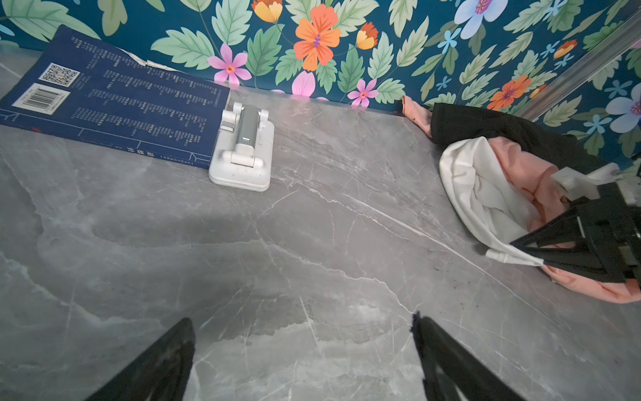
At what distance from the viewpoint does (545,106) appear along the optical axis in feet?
1.807

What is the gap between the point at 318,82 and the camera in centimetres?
39.8

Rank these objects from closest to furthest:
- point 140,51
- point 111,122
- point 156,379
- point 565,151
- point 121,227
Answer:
point 156,379 → point 121,227 → point 111,122 → point 140,51 → point 565,151

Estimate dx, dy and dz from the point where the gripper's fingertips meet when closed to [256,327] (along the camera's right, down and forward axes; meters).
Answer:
(-0.043, 0.048, 0.098)

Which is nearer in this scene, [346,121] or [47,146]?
[47,146]

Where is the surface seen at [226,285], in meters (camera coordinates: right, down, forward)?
(-0.073, 0.068, 0.200)

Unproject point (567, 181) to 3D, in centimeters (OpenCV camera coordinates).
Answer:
(33.8, -2.7, 29.2)

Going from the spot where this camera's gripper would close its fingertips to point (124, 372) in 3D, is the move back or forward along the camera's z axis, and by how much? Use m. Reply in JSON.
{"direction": "back", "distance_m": 0.028}

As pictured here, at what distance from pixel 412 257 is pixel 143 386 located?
0.284 meters

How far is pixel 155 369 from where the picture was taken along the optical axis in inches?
2.72

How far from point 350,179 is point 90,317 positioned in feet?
0.947

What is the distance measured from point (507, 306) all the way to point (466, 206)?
0.133 meters

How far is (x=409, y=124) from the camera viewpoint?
45.0 cm

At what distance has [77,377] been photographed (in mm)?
146

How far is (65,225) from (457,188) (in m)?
0.479

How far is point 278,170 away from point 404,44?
0.307 m

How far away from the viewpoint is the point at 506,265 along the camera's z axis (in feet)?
1.094

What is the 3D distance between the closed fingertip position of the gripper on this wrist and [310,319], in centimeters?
12.6

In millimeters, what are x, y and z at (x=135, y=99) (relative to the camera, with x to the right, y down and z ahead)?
(-194, -110, 253)

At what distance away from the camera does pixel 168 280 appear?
18.9 centimetres

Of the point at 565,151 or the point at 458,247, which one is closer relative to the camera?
the point at 458,247

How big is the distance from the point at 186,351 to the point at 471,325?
30.7 cm

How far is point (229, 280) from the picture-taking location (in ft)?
0.667

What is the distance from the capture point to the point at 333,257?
0.816 feet

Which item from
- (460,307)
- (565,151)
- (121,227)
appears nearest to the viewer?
(121,227)

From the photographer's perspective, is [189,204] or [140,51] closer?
[189,204]

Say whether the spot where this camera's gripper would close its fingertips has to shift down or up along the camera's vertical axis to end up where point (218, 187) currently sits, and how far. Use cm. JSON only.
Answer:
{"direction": "up", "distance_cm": 6.7}
